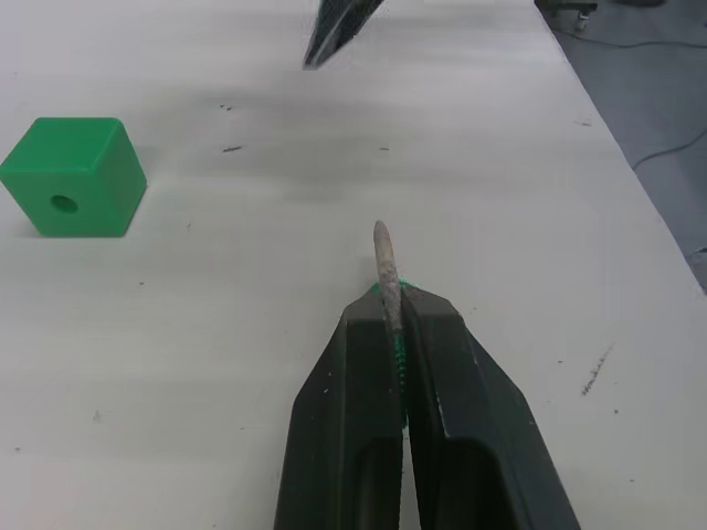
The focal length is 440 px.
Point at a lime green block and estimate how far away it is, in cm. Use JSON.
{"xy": [74, 176], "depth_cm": 12.9}
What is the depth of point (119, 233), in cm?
14.8
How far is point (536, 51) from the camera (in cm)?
25.4
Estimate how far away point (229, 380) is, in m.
0.114
